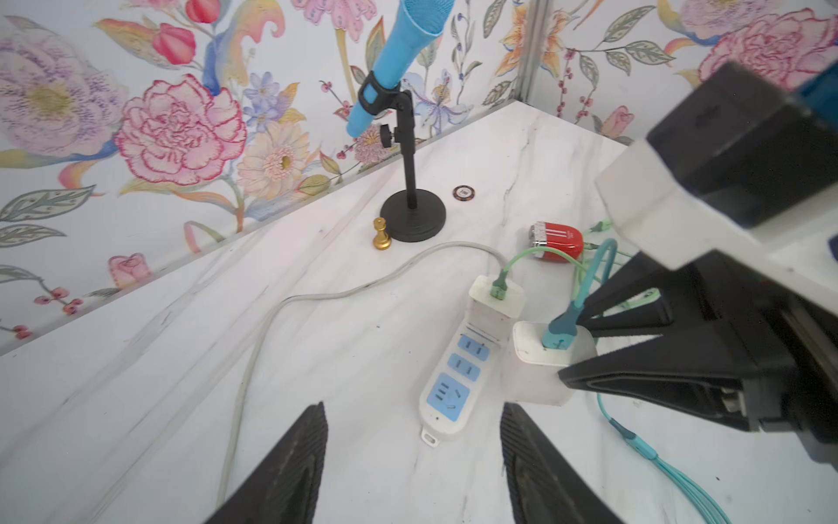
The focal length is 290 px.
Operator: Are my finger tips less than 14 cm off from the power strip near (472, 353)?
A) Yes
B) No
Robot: B
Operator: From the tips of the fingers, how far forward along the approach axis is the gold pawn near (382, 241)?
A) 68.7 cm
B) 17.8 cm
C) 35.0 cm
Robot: C
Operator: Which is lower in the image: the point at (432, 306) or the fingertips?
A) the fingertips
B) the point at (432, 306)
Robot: A
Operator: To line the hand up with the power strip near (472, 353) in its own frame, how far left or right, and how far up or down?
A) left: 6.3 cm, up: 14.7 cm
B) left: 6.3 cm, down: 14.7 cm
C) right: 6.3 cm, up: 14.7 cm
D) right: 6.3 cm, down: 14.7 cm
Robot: D
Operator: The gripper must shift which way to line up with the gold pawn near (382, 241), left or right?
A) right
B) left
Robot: B
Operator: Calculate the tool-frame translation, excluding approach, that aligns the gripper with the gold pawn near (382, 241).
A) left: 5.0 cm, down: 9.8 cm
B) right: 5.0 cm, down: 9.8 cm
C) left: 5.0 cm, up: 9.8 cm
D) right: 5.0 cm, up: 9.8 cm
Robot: A
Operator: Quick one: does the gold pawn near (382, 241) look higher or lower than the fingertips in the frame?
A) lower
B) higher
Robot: B
